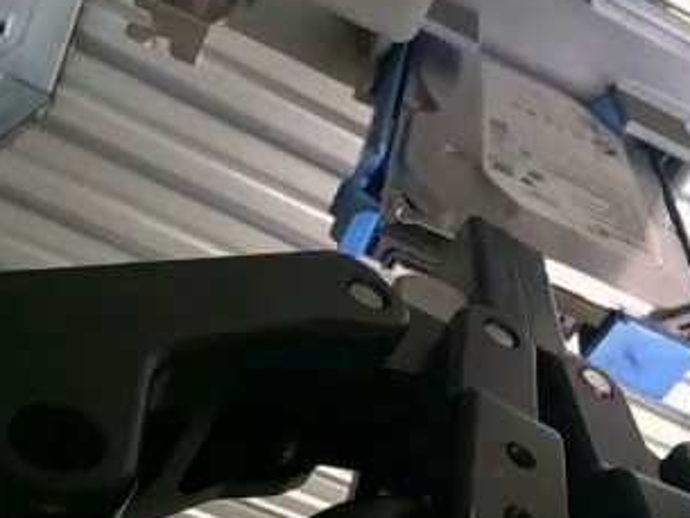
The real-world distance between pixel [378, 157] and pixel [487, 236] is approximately 9.2 centimetres.
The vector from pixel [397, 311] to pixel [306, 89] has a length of 27.0 centimetres.
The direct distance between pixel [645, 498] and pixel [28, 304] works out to 6.3 centimetres.
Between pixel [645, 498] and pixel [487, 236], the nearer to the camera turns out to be pixel [645, 498].
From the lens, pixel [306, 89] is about 36.9 centimetres away.
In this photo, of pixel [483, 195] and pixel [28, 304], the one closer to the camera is pixel [28, 304].
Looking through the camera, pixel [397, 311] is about 11.0 centimetres away.
